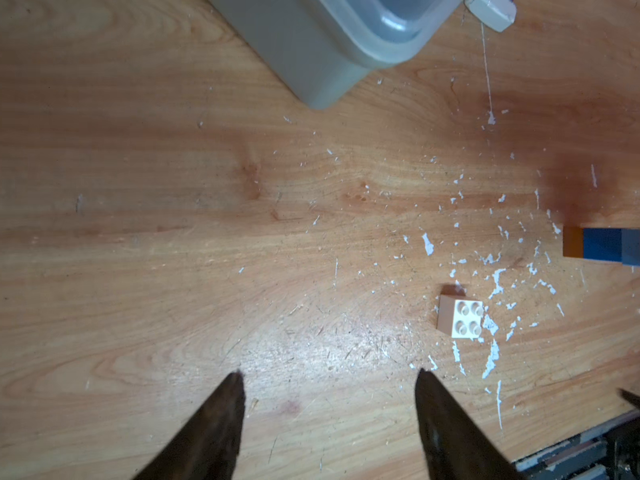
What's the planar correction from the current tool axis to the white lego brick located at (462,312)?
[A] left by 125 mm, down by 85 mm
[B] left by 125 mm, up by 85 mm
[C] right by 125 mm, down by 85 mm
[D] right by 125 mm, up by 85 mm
C

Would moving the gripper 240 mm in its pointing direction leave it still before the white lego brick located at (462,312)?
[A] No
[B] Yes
A

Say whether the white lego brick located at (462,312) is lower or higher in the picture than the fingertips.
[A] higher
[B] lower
A

